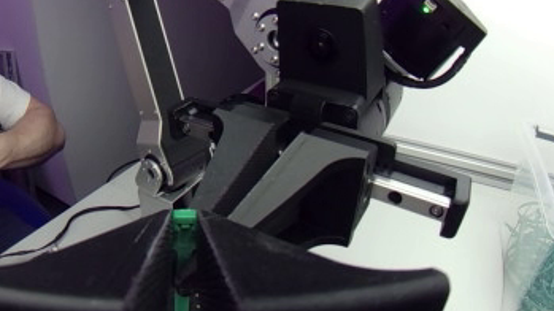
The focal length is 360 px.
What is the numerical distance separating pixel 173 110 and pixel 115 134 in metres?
1.543

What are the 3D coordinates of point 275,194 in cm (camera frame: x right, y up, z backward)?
(0.0, -1.4, -12.6)

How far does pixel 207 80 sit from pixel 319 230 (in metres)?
2.108

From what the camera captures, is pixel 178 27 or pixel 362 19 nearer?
pixel 362 19

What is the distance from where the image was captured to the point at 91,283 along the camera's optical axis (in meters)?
0.044

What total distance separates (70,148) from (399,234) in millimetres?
1358

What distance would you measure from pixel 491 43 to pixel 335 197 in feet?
1.938

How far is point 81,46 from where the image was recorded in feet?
4.169

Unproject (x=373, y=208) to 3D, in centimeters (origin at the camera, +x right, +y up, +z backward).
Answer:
(16.0, -8.7, -57.3)

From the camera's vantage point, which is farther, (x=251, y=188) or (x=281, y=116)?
(x=281, y=116)

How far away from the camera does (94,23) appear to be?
1.291m

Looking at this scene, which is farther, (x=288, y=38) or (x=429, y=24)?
(x=429, y=24)

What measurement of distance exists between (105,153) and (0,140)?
115.8cm

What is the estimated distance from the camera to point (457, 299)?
0.405 m

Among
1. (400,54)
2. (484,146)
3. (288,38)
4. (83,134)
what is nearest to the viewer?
(288,38)

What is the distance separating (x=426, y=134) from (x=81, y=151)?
1370 mm

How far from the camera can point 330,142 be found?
0.141 meters

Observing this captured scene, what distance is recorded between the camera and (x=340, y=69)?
160 mm

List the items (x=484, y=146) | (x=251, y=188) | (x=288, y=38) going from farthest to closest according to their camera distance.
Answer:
(x=484, y=146)
(x=288, y=38)
(x=251, y=188)

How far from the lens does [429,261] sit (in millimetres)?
468

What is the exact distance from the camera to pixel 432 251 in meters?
0.484

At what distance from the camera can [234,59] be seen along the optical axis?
2.372 meters

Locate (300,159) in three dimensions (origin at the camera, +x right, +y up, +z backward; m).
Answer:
(0.009, -0.002, -0.136)
